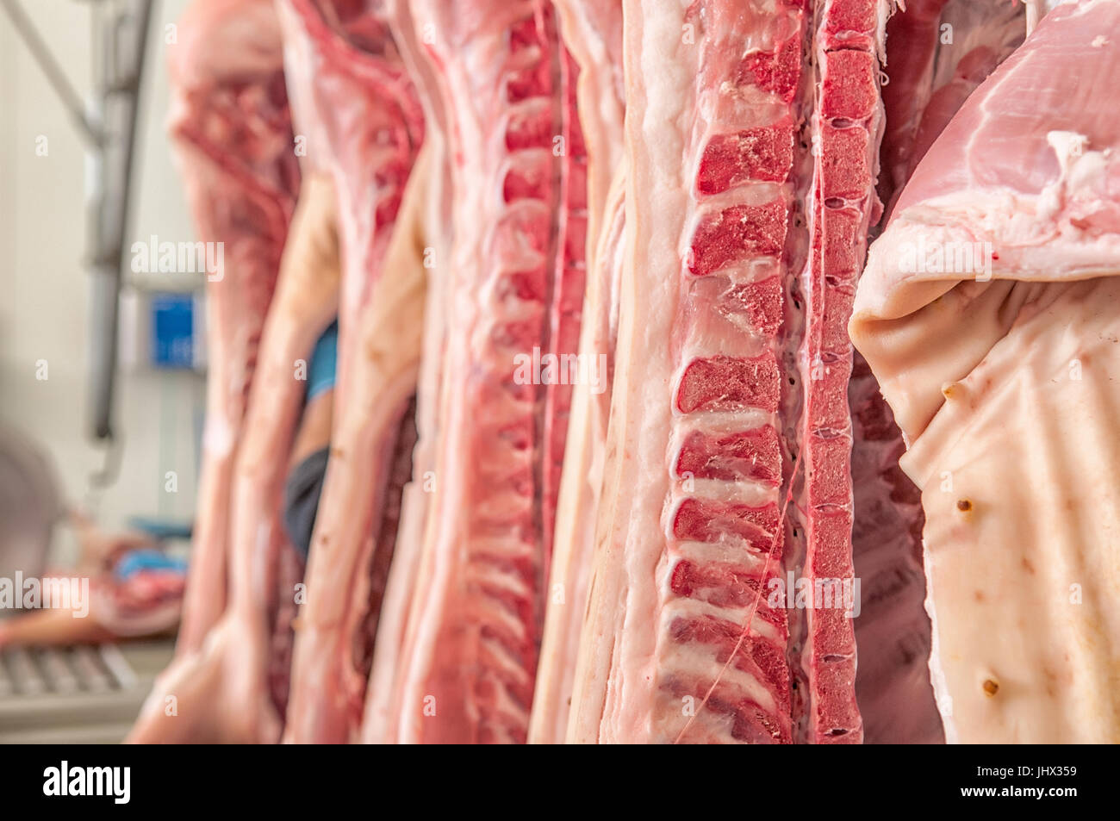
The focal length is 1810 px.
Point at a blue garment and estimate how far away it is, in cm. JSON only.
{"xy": [323, 363], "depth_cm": 429.3}
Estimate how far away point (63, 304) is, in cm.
614.3
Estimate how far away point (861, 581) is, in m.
3.180
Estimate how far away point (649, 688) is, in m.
3.137
